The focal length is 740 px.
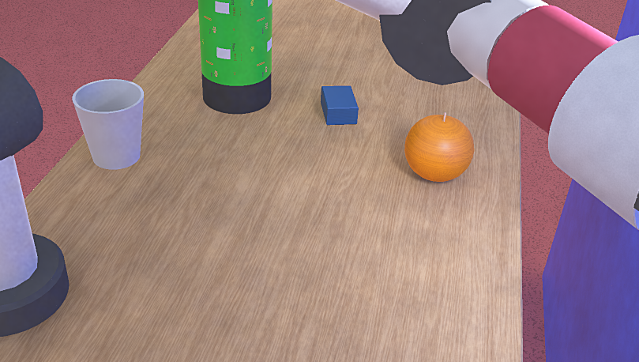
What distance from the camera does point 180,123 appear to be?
895 millimetres

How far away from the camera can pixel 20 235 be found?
59.6cm

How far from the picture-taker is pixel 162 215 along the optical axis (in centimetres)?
75.1

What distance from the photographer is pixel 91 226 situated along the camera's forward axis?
73.2 centimetres

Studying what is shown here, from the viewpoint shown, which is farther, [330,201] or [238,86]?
[238,86]

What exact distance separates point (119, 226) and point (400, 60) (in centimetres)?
37.6

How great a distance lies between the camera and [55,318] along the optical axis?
0.63 m

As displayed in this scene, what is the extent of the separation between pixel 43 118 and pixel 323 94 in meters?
1.42

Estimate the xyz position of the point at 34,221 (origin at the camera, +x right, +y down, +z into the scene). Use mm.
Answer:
(-284, 41, 733)

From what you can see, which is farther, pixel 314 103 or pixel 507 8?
pixel 314 103

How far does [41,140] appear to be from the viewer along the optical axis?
201.0cm

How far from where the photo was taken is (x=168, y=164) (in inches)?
32.44

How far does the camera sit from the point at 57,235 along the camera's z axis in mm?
719

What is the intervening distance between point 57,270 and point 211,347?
5.85 inches

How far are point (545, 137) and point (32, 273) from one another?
1.78 m

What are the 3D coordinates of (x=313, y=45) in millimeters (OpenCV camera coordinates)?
(-9, -200, 1089)

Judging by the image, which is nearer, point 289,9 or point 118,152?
point 118,152
